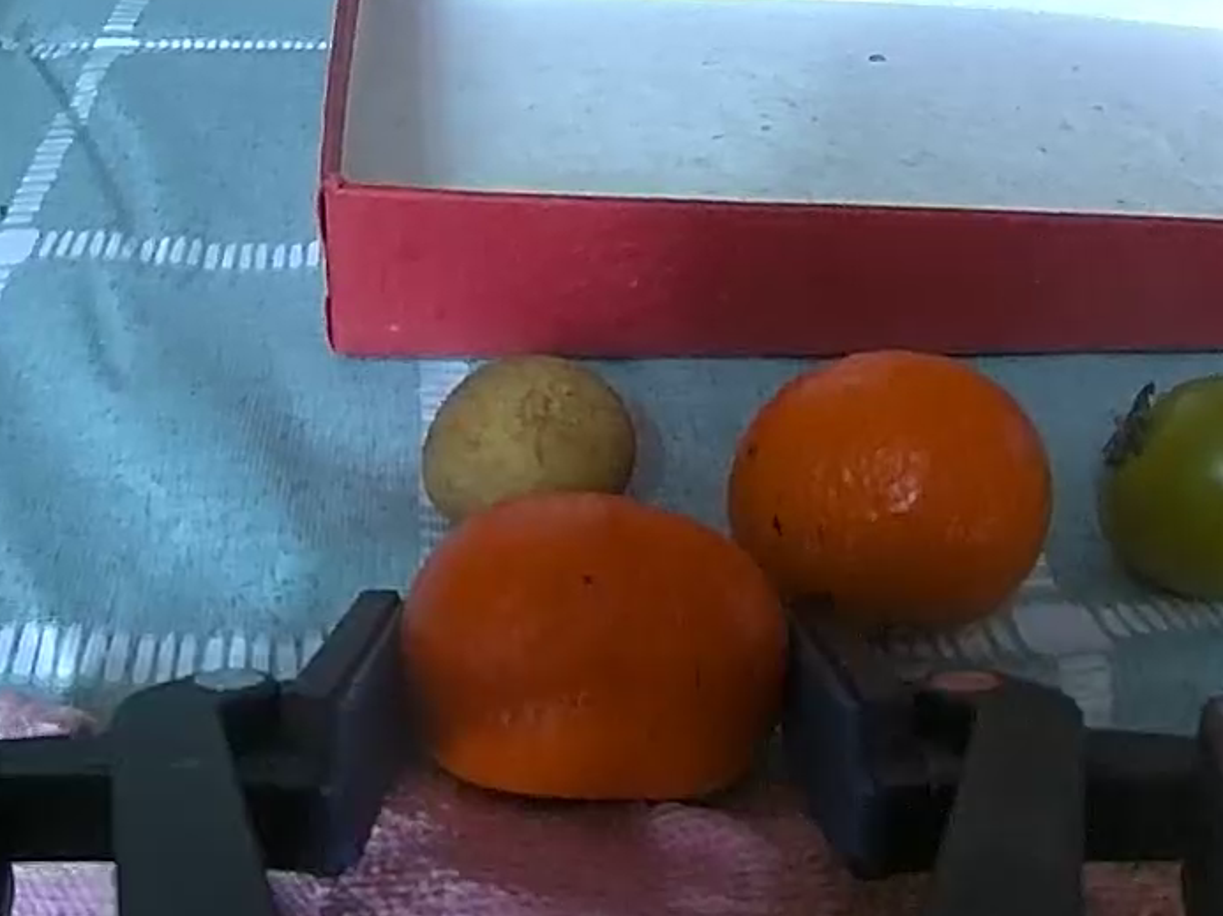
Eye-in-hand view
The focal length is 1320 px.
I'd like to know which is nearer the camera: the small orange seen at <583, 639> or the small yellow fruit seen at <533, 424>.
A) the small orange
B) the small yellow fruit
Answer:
A)
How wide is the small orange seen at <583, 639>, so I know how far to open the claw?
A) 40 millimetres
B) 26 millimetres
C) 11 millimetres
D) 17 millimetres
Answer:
A)
